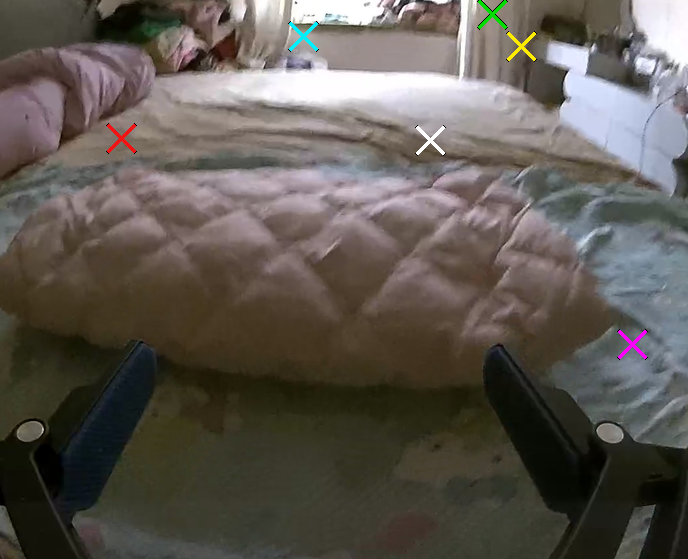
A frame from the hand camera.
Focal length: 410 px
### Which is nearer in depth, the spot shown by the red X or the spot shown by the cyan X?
The spot shown by the red X.

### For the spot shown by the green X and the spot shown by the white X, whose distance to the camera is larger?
The spot shown by the green X.

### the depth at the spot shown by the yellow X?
2402 mm.

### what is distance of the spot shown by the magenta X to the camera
344 mm.

